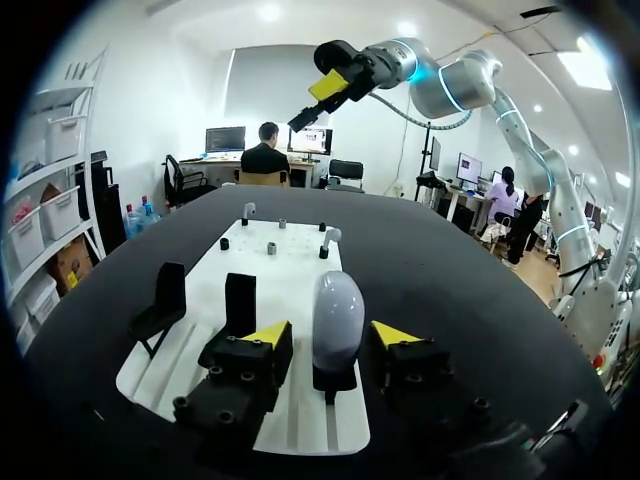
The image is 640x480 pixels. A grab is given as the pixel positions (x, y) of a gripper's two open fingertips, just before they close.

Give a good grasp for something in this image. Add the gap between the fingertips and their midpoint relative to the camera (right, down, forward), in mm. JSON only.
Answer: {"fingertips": [[289, 343], [375, 339]], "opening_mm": 45, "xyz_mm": [2, 49, 98]}

